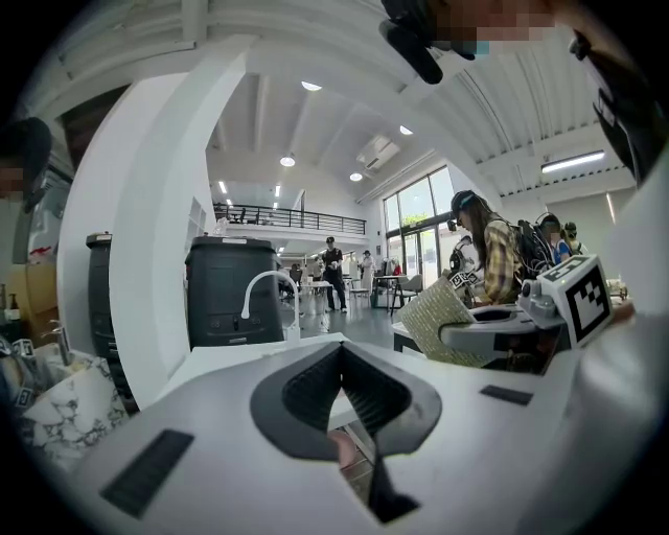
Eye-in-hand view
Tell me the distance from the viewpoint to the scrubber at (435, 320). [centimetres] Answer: 16
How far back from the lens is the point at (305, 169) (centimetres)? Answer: 511
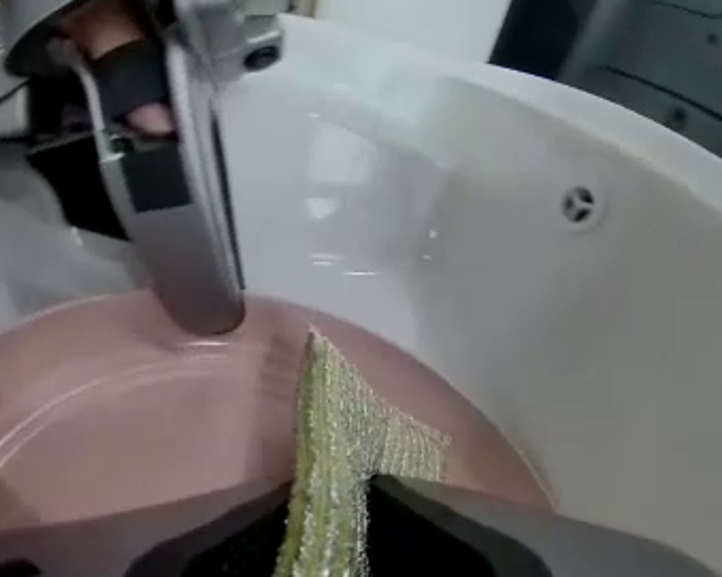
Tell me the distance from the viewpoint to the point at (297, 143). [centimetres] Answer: 19
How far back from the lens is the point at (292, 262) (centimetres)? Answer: 21
